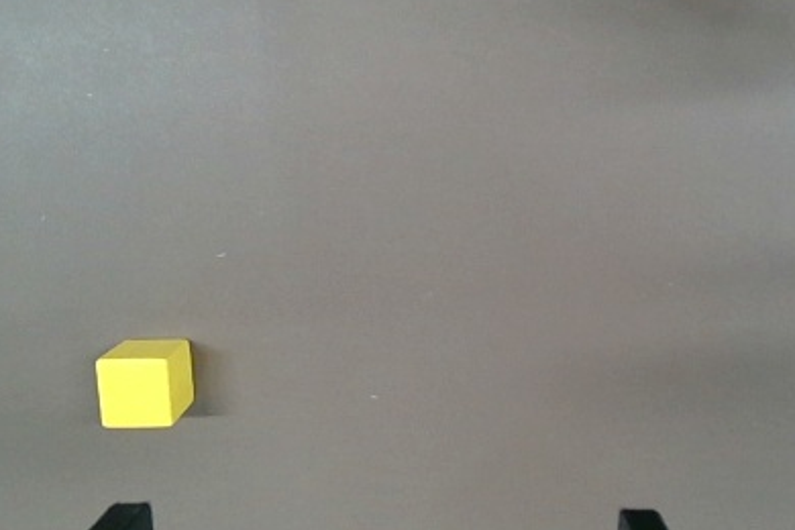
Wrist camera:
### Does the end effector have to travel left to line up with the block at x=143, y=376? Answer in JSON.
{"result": true}

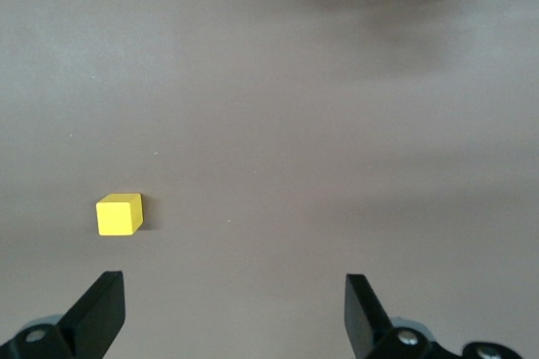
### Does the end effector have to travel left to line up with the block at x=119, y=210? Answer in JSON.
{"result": true}

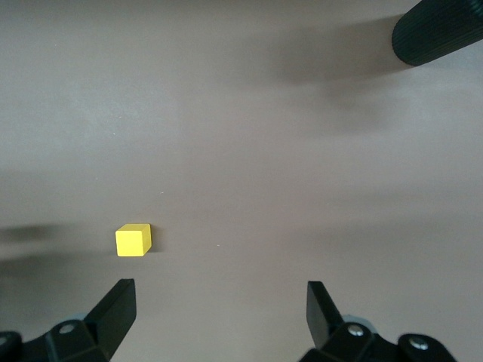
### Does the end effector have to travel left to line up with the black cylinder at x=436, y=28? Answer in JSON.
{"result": false}

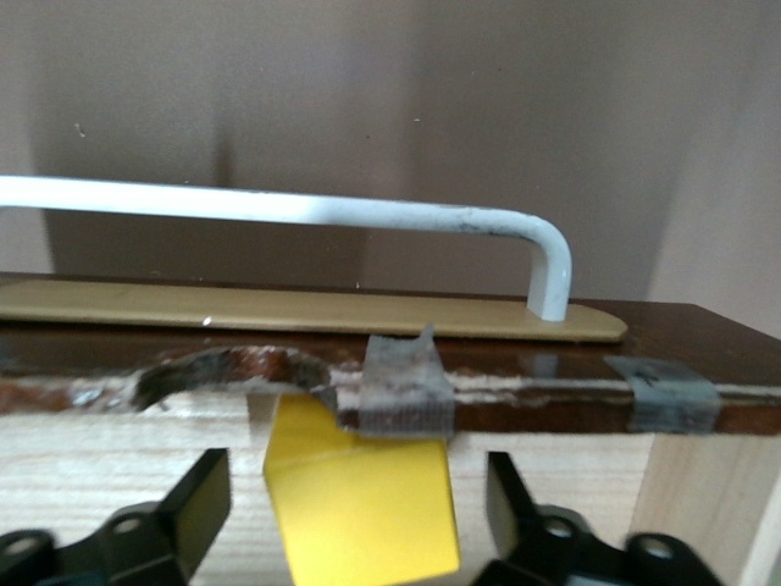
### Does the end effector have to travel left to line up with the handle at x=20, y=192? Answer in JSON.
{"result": true}

